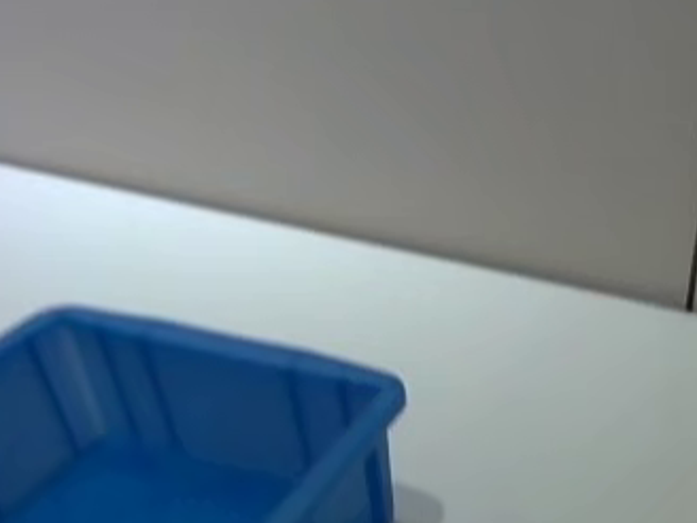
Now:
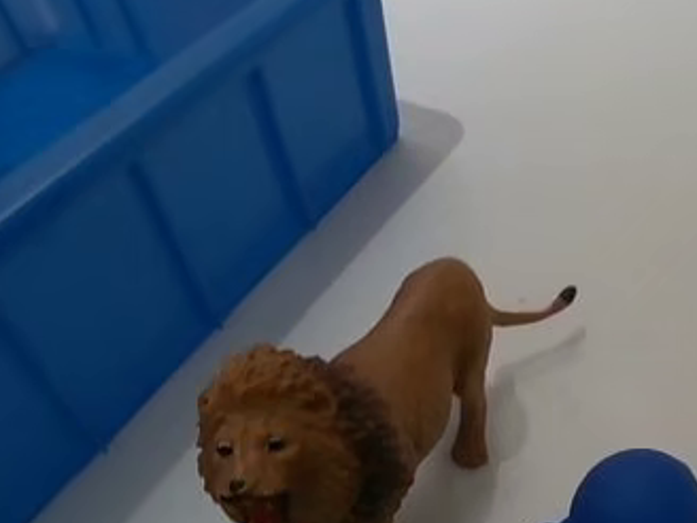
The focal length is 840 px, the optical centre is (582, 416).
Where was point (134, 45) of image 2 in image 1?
[171, 444]
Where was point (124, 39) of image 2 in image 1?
[163, 439]
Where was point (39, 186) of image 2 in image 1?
out of view
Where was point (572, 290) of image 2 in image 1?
out of view
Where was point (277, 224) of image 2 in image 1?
out of view
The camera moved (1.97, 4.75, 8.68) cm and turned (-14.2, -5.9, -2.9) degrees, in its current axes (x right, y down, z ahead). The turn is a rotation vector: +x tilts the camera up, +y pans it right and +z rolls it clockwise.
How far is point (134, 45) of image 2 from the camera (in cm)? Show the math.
Match in image 1: (171, 444)
Lens distortion: small
Corrected for the turn = (171, 444) rotated by (14.2, 5.9, 2.9) degrees = (269, 218)
Shift in y = 218 - 45 = 173 px
Pixels from centre = 218 - 416 = -198 px
Depth = (focal length * move down - pixels from centre * move ahead) / shift = (840 * 4.75 - (-198) * 8.68) / 173 = (3990 - (-1718.64)) / 173 = 5708.64 / 173 = 33.0 cm
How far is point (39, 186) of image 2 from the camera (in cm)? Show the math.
Match in image 1: out of view, so can't triangulate
Depth by eye ~ 16.7 cm
